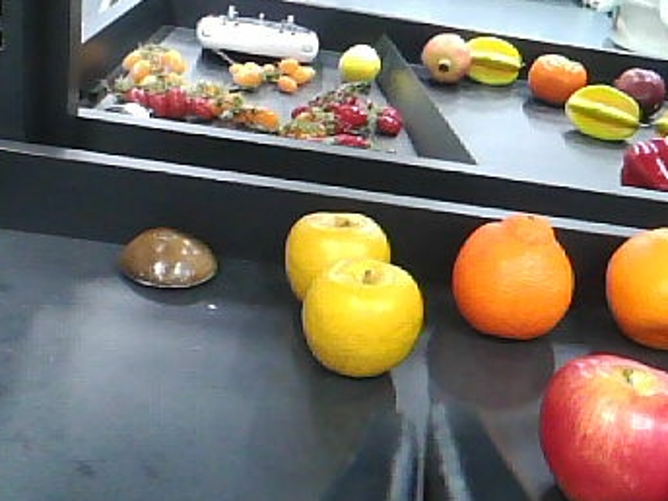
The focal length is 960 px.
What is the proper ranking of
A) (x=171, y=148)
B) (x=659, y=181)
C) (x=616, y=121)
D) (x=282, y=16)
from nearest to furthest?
1. (x=171, y=148)
2. (x=659, y=181)
3. (x=616, y=121)
4. (x=282, y=16)

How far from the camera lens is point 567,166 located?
118.9 centimetres

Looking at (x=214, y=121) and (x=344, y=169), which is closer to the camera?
(x=344, y=169)

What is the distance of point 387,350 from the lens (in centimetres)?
65.6

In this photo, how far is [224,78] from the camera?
1344 mm

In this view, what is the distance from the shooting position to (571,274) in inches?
30.13

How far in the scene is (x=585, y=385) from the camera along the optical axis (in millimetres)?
553

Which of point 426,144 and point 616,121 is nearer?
point 426,144

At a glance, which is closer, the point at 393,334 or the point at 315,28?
the point at 393,334

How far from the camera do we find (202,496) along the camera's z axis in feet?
1.777

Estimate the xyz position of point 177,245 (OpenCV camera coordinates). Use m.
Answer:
(-0.122, -0.004, 0.767)

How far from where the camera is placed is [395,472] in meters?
0.099

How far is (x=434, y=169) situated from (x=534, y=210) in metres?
0.108

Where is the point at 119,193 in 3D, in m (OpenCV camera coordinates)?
(-0.176, -0.047, 0.812)

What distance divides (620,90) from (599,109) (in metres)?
0.173

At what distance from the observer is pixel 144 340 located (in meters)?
0.688

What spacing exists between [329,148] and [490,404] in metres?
0.342

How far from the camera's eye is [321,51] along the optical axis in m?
1.557

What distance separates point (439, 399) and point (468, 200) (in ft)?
0.988

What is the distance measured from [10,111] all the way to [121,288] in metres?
0.190

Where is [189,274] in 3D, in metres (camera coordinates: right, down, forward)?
(-0.112, 0.019, 0.763)

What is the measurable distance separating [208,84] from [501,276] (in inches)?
23.36

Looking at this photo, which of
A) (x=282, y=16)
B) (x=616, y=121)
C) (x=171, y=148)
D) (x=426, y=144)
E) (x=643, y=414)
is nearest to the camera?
(x=643, y=414)
